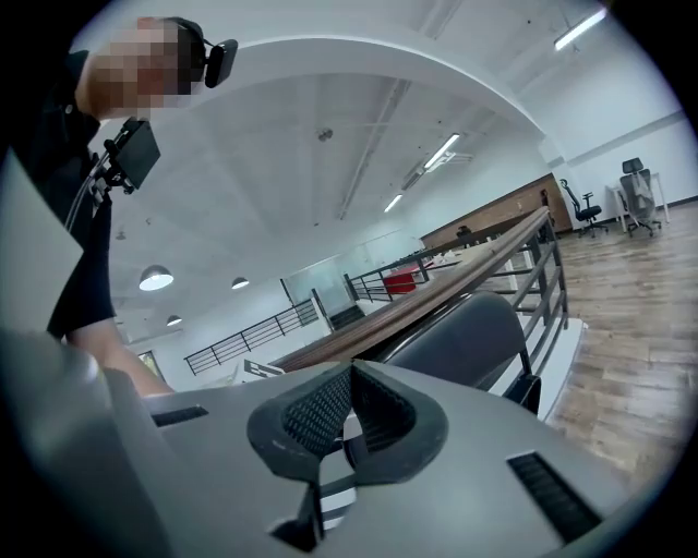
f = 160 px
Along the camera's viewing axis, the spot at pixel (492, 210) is 362 centimetres out.
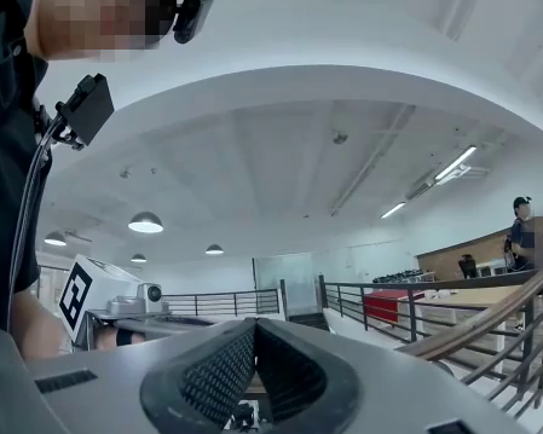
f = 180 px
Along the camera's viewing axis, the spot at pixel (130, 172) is 233 centimetres out.
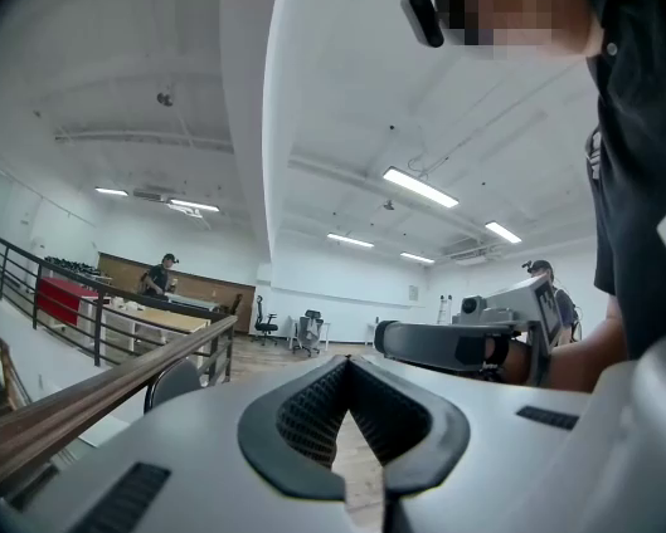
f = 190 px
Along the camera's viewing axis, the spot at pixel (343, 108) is 205 centimetres out.
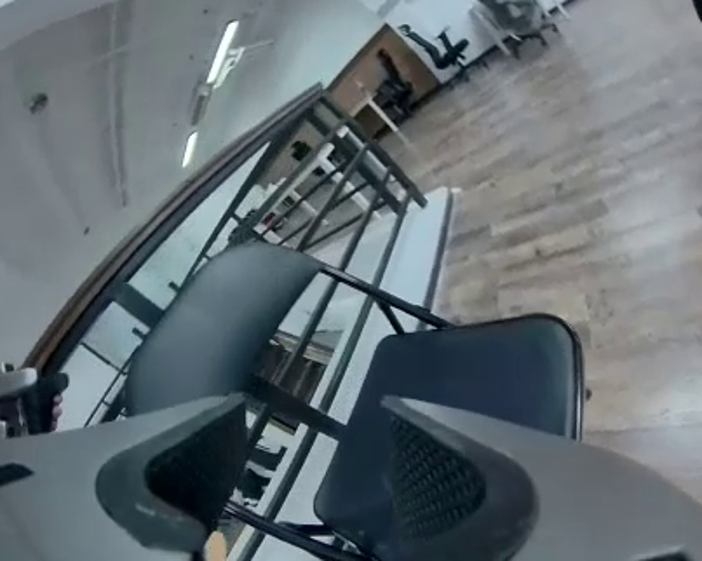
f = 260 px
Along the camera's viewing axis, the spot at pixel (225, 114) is 524 centimetres out.
